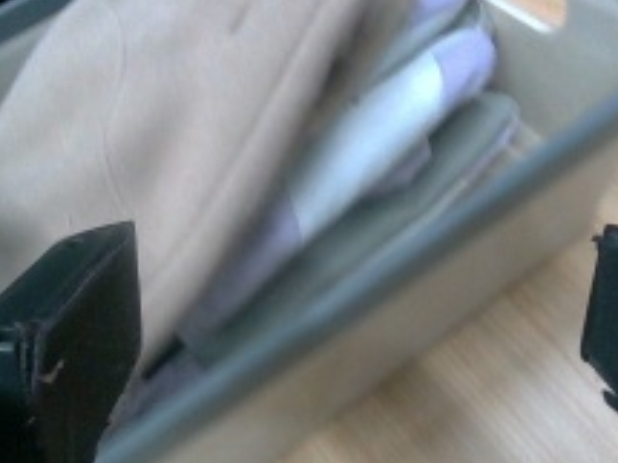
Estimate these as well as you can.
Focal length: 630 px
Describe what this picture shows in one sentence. A blurry close-up shows folded fabric items in beige, grey-green, pale blue and lavender inside a grey bin on a light wood surface, with dark gripper fingers at the left and right edges.
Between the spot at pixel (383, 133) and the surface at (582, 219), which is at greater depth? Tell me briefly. the surface at (582, 219)
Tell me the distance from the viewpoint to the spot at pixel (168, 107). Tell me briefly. 180 millimetres.
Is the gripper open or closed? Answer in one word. Open
